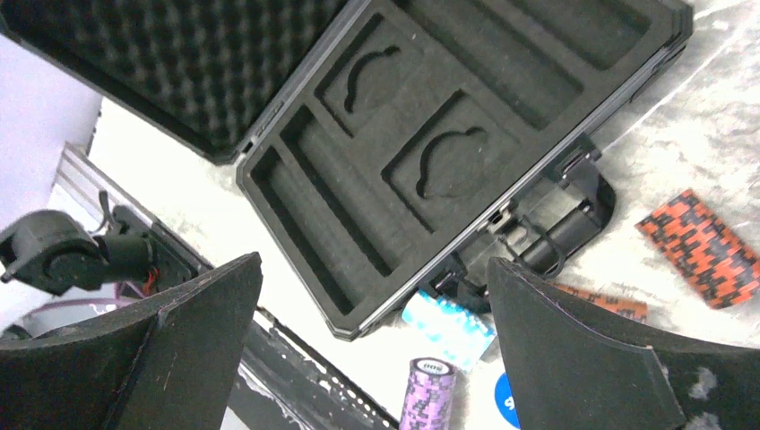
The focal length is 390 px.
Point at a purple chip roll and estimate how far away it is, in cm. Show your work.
Location: (426, 412)
Endpoints: (406, 392), (451, 399)
Apparent span = √((451 − 406)² + (399 − 392)²) = 46 px
Actual span ≈ 3.6 cm
Depth = focal length × actual span ÷ apparent span = 390 × 3.6 ÷ 46 = 30.5 cm
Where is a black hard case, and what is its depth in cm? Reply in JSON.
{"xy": [400, 114], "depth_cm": 30.7}
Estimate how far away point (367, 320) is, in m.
0.312
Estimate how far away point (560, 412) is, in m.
0.086
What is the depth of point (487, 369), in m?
0.320
